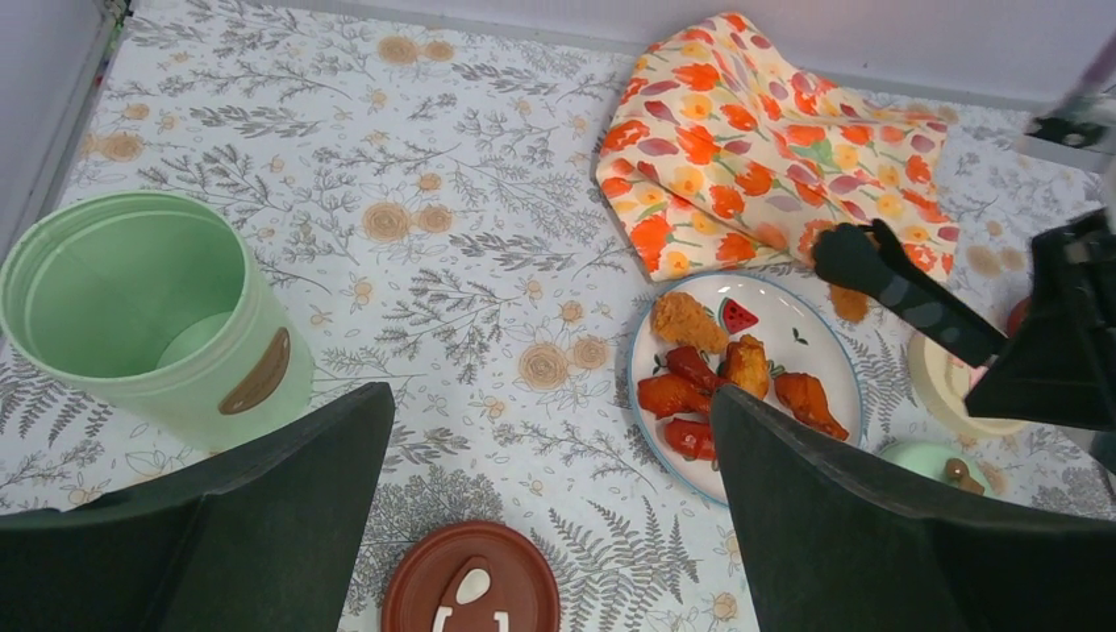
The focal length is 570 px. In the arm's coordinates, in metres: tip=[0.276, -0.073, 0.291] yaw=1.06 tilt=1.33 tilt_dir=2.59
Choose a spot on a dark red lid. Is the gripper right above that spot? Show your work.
Dark red lid: at (482, 547)
Where the gripper would land: (484, 518)
Error right in the image ~ -0.001 m
Error up in the image ~ -0.019 m
Image right, in the arm's axes = (cos(yaw), sin(yaw)) = (cos(1.06), sin(1.06)) = (0.489, 0.872)
Image up, in the arm's axes = (-sin(yaw), cos(yaw)) = (-0.872, 0.489)
Move = error right * image right + error up * image up = -0.001 * (0.489, 0.872) + (-0.019) * (-0.872, 0.489) = (0.016, -0.010) m
Target = tip + move = (0.276, -0.073) + (0.016, -0.010) = (0.292, -0.083) m
Distance to move = sqrt(0.016**2 + (-0.010)**2) = 0.019 m
Lined up (within 0.02 m)? 0.019 < 0.02, so yes
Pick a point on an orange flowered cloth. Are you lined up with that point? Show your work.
Orange flowered cloth: at (753, 157)
Where the gripper would land: (484, 518)
Error right in the image ~ 0.219 m
Error up in the image ~ 0.312 m
Image right, in the arm's axes = (cos(yaw), sin(yaw)) = (cos(1.06), sin(1.06)) = (0.489, 0.872)
Image up, in the arm's axes = (-sin(yaw), cos(yaw)) = (-0.872, 0.489)
Move = error right * image right + error up * image up = 0.219 * (0.489, 0.872) + 0.312 * (-0.872, 0.489) = (-0.165, 0.344) m
Target = tip + move = (0.276, -0.073) + (-0.165, 0.344) = (0.111, 0.271) m
Distance to move = sqrt((-0.165)**2 + 0.344**2) = 0.382 m
Lined up (within 0.02 m)? 0.382 >= 0.02, so no
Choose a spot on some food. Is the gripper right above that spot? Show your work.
Food: at (683, 323)
Where the gripper would land: (484, 518)
Error right in the image ~ 0.146 m
Error up in the image ~ 0.148 m
Image right, in the arm's axes = (cos(yaw), sin(yaw)) = (cos(1.06), sin(1.06)) = (0.489, 0.872)
Image up, in the arm's axes = (-sin(yaw), cos(yaw)) = (-0.872, 0.489)
Move = error right * image right + error up * image up = 0.146 * (0.489, 0.872) + 0.148 * (-0.872, 0.489) = (-0.058, 0.200) m
Target = tip + move = (0.276, -0.073) + (-0.058, 0.200) = (0.218, 0.127) m
Distance to move = sqrt((-0.058)**2 + 0.200**2) = 0.208 m
Lined up (within 0.02 m)? 0.208 >= 0.02, so no
